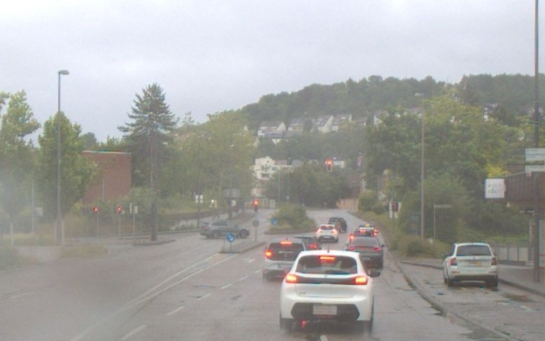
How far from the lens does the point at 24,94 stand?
162ft

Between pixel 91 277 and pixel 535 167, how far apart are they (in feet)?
51.9

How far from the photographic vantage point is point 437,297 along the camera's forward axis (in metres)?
31.0

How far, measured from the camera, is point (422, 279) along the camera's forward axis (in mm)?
41210

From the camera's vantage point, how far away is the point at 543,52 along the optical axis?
125 feet

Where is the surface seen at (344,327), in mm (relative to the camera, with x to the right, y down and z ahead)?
(1331, 2770, 20338)

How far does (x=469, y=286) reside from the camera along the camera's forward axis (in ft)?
118

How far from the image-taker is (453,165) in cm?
8074

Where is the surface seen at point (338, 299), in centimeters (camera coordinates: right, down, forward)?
(115, 213, 1908)

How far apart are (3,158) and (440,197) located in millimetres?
37283

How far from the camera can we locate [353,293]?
1917 centimetres

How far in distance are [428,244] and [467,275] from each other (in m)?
27.2

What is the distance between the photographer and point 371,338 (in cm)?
1819

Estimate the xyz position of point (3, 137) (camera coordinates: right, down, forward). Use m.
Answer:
(-10.84, -1.29, 44.03)

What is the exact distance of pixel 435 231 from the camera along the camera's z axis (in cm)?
7432
